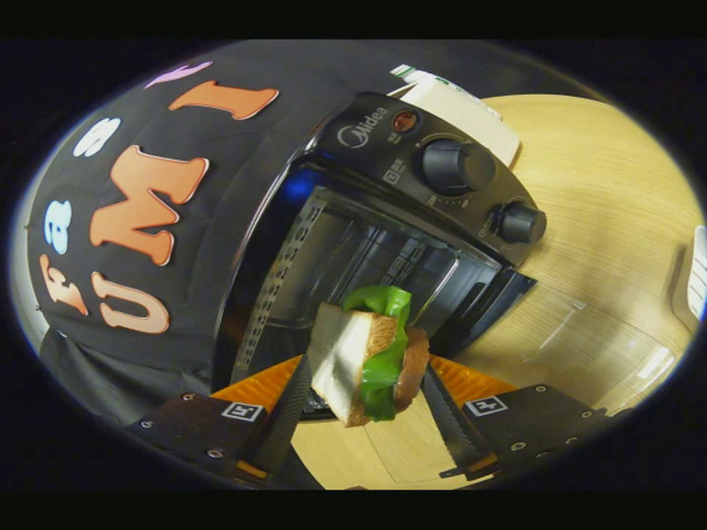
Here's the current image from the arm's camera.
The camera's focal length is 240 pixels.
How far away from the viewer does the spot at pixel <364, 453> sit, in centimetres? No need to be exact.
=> About 22 centimetres
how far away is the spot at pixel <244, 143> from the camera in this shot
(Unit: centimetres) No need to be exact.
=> About 47 centimetres
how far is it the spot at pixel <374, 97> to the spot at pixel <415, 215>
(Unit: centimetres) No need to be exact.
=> About 7 centimetres
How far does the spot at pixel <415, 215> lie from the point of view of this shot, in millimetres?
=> About 108 millimetres
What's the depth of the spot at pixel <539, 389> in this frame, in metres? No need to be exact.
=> About 0.07 metres
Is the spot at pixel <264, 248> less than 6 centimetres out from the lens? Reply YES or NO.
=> NO
